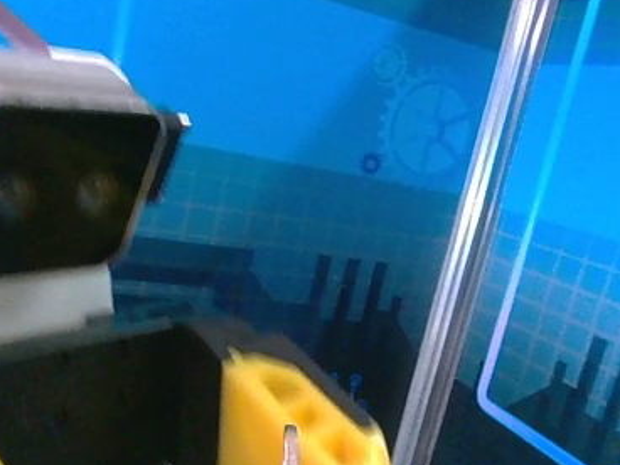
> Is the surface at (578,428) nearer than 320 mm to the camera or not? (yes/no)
No
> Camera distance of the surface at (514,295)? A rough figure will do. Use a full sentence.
The z-distance from the camera to the surface at (514,295) is 862 mm.
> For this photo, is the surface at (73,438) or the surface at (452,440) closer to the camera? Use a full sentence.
Weighing the surface at (73,438) against the surface at (452,440) for camera distance, the nearer is the surface at (73,438).
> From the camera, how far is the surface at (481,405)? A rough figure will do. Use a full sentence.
The camera sees the surface at (481,405) at a depth of 882 mm.
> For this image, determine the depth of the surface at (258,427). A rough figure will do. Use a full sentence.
Seen from the camera, the surface at (258,427) lies at a depth of 152 mm.
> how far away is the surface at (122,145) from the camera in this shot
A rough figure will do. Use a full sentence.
Along the camera's viewing axis, the surface at (122,145) is 139 mm out.
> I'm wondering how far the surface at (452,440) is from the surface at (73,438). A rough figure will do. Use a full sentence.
A string stretched from the surface at (73,438) to the surface at (452,440) would measure 846 mm.
